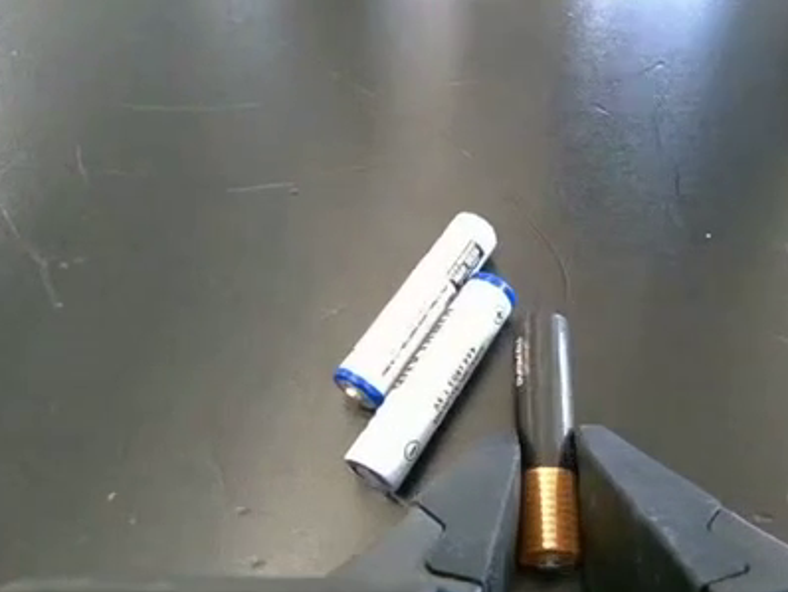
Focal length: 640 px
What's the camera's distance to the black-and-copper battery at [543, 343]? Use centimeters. It's roughly 10.4 centimeters from the lens.
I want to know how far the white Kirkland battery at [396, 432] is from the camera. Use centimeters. It's 8.9 centimeters away.
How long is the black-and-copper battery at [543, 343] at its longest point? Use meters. I'd put the black-and-copper battery at [543, 343] at 0.041 meters.
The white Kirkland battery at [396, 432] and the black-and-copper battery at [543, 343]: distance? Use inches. Roughly 1.2 inches in a straight line.
